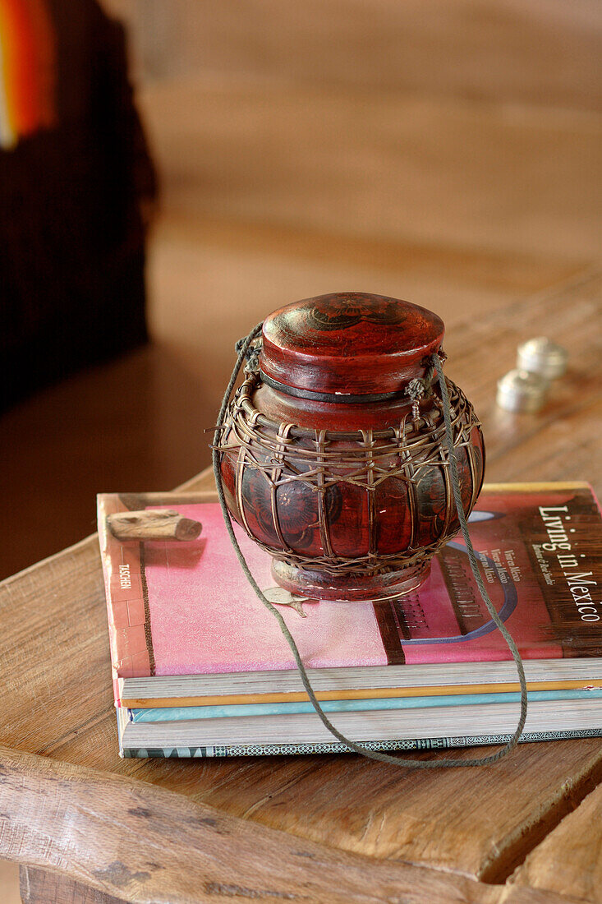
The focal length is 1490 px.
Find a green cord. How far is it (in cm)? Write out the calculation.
Pixel: (473, 566)
Edge pixels: (249, 334), (469, 765)
Size in the image = √((469 − 249)² + (765 − 334)²) = 484 px
Physical size ≈ 29.5 cm
Depth = focal length × physical size / size in the image = 1490 × 29.5 / 484 = 90.8 cm
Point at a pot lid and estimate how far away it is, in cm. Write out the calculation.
Pixel: (348, 344)
Edge pixels: (261, 352), (442, 337)
Size in the image = √((442 − 261)² + (352 − 337)²) = 182 px
Physical size ≈ 10.9 cm
Depth = focal length × physical size / size in the image = 1490 × 10.9 / 182 = 89.2 cm
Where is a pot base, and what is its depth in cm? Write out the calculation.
Pixel: (348, 582)
Edge pixels: (274, 578), (422, 582)
Size in the image = √((422 − 274)² + (582 − 578)²) = 148 px
Physical size ≈ 9.8 cm
Depth = focal length × physical size / size in the image = 1490 × 9.8 / 148 = 98.7 cm
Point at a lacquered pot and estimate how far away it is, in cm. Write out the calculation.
Pixel: (347, 446)
Edge pixels: (344, 295), (352, 598)
Size in the image = √((352 − 344)² + (598 − 295)²) = 303 px
Physical size ≈ 18.6 cm
Depth = focal length × physical size / size in the image = 1490 × 18.6 / 303 = 91.5 cm
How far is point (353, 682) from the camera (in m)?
0.923
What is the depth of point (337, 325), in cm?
89.8
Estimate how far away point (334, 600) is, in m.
0.985
